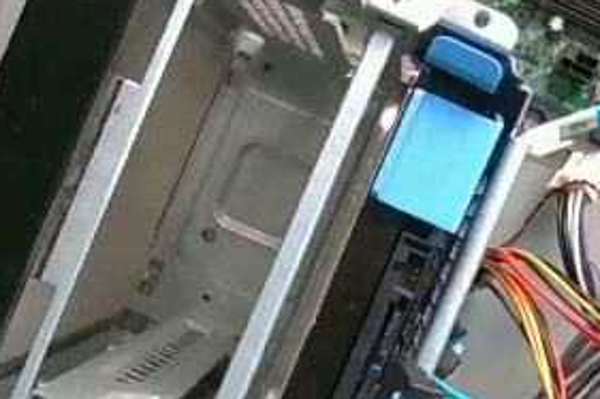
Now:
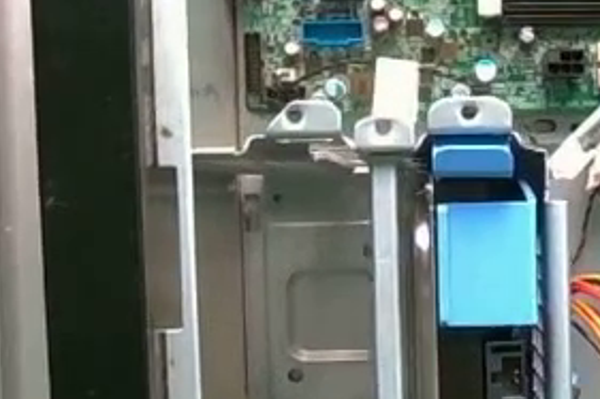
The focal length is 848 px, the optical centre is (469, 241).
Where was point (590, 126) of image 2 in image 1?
[575, 120]
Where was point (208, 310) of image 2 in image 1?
[159, 119]
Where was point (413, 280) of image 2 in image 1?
[363, 150]
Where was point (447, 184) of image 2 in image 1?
[432, 75]
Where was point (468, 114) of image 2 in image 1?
[480, 22]
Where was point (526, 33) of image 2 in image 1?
[556, 22]
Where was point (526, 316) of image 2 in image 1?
[449, 222]
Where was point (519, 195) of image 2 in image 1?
[491, 115]
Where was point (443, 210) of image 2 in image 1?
[419, 94]
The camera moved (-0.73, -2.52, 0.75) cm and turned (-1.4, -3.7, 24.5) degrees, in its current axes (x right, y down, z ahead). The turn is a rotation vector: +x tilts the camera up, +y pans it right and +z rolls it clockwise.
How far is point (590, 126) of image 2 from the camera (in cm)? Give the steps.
Same point in image 1: (575, 120)
Lens distortion: small
Corrected for the turn = (575, 120) rotated by (1.4, 3.7, -24.5) degrees = (565, 53)
Shift in y = 53 - 126 = -73 px
Pixels from centre = 53 - 241 = -188 px
Depth = (focal length * move down - pixels from centre * move ahead) / shift = (848 * (-2.52) - (-188) * 0.75) / (-73) = (-2136.96 - (-141)) / (-73) = -1995.96 / (-73) = 27.3 cm
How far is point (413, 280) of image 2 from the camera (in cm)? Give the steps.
Same point in image 1: (363, 150)
Lens distortion: small
Corrected for the turn = (363, 150) rotated by (1.4, 3.7, -24.5) degrees = (384, 171)
Shift in y = 171 - 280 = -109 px
Pixels from centre = 171 - 241 = -70 px
Depth = (focal length * move down - pixels from centre * move ahead) / shift = (848 * (-2.52) - (-70) * 0.75) / (-109) = (-2136.96 - (-52.5)) / (-109) = -2084.46 / (-109) = 19.1 cm
